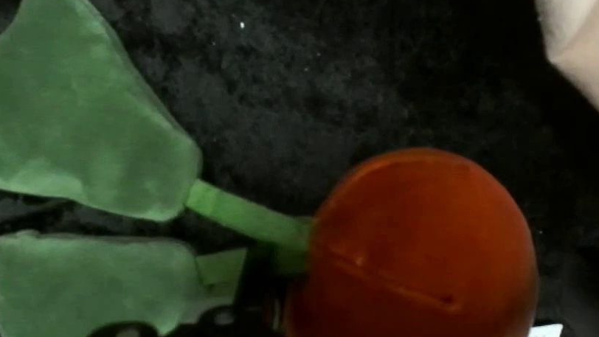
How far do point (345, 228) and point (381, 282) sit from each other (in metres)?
0.02

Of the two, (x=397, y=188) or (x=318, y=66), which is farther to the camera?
(x=318, y=66)

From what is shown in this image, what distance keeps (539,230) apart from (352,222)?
8.9 centimetres

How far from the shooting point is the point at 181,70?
7.18 inches

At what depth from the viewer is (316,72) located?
7.21 inches

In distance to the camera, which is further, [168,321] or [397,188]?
[168,321]

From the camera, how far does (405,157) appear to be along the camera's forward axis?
0.486 ft

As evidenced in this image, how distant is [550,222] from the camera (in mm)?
194

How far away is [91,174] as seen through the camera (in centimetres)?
17.6

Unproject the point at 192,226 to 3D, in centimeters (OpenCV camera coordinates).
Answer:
(-3.7, 2.0, 18.7)

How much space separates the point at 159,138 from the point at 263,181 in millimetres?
38

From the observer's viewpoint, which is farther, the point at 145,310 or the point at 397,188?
the point at 145,310

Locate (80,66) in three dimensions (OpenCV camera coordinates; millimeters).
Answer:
(-68, -32, 174)

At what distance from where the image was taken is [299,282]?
15.2cm

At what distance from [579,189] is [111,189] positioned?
0.16 meters

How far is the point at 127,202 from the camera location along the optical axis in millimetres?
177

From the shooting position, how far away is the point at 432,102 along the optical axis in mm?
185

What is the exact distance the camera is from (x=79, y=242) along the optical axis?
0.604ft

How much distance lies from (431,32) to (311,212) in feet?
0.24

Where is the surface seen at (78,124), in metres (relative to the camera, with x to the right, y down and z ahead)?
(-0.070, -0.014, 0.175)

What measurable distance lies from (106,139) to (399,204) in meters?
0.10
